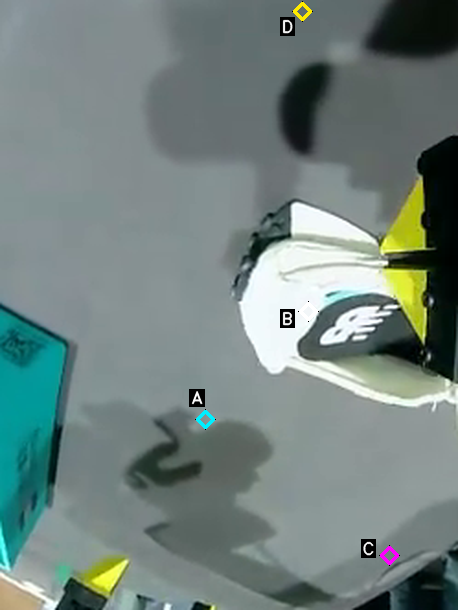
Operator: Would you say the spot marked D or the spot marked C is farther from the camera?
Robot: the spot marked C
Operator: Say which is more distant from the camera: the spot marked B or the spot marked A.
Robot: the spot marked A
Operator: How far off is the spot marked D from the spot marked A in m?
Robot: 0.367 m
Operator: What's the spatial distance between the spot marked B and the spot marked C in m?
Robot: 0.521 m
